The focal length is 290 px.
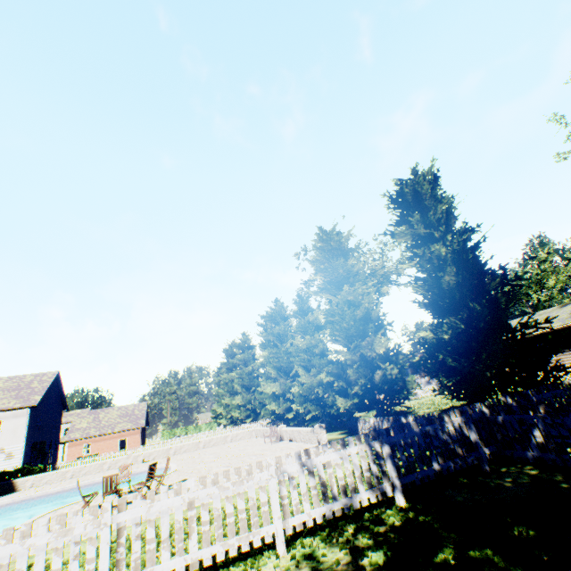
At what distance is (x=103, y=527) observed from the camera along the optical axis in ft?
14.1

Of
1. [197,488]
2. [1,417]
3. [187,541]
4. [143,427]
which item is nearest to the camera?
[187,541]

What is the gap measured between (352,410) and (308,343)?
707 cm

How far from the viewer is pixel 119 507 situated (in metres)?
4.52

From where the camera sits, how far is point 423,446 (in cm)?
666

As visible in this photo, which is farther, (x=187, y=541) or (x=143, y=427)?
(x=143, y=427)

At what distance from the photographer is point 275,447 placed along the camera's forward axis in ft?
58.5

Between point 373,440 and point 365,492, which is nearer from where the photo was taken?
point 365,492

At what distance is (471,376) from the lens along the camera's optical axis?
11.1 metres

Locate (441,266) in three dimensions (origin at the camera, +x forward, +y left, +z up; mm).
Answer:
(11297, -6160, 759)

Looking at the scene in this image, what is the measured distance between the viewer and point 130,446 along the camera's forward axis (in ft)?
154

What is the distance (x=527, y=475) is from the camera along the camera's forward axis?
20.5ft

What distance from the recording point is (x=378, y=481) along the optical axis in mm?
6000

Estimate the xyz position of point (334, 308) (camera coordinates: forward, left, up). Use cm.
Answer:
(1784, -304, -142)

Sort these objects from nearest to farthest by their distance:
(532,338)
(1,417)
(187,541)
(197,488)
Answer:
(187,541) < (532,338) < (197,488) < (1,417)

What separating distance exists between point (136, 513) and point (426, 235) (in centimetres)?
1365

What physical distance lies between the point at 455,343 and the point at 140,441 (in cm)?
5355

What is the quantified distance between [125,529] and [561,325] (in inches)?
1259

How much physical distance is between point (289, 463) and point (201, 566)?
2.18 m

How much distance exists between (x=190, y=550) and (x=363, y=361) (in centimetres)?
1413

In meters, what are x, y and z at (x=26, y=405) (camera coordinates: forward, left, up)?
(29.72, 26.98, -12.49)

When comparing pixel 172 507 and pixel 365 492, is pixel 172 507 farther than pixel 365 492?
Yes

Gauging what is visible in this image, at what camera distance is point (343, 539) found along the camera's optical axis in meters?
5.03
